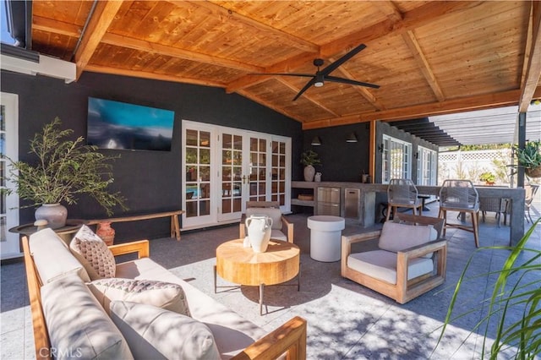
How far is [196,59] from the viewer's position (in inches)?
159

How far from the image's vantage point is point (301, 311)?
7.96 feet

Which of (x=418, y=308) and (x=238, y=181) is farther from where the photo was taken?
(x=238, y=181)

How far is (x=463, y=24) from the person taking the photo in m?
3.39

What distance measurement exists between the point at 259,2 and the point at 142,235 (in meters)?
4.00

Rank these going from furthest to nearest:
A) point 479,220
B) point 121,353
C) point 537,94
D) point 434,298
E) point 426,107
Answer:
1. point 479,220
2. point 426,107
3. point 537,94
4. point 434,298
5. point 121,353

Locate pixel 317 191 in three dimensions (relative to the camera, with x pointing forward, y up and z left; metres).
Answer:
(6.91, -0.29, -1.19)

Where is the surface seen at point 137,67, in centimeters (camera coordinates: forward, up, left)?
(445, 184, 217)

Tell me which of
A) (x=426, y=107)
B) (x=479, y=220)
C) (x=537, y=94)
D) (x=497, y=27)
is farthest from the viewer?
(x=479, y=220)

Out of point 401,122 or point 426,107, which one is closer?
point 426,107

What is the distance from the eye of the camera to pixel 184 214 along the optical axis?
17.4ft

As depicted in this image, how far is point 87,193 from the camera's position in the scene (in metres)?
4.18

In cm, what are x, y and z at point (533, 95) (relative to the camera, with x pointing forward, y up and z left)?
(453, 140, -437)

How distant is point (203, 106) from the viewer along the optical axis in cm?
555

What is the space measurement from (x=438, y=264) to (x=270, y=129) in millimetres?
4924

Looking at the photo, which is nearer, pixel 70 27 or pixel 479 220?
pixel 70 27

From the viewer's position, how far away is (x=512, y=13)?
3.16 meters

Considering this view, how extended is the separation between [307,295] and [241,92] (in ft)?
15.8

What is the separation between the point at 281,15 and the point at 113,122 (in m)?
2.95

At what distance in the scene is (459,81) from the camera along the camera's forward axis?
4.71m

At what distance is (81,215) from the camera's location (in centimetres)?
413

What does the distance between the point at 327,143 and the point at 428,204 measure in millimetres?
5245

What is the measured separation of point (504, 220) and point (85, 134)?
343 inches
